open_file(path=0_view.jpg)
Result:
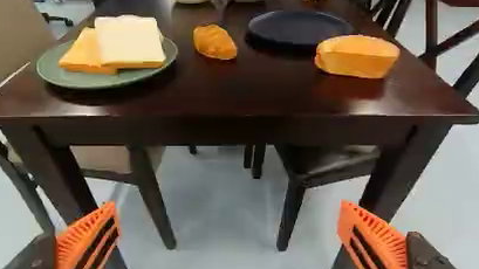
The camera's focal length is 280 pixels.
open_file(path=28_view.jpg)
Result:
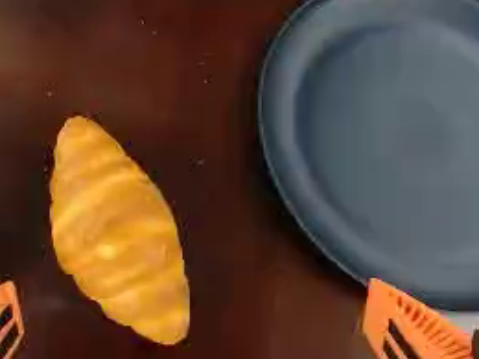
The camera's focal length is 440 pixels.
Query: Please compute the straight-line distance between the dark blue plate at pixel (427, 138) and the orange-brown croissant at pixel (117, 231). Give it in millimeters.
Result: ~238 millimeters.
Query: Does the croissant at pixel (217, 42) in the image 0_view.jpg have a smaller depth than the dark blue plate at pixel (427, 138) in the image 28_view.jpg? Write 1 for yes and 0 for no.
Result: 0
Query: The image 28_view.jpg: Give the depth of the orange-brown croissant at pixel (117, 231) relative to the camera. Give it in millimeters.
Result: ~232 millimeters.
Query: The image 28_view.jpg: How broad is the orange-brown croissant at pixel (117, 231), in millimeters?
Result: ~66 millimeters.
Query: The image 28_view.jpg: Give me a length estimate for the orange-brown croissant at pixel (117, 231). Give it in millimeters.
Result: ~118 millimeters.
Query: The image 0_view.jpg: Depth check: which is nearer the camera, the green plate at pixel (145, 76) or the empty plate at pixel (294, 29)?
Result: The green plate.
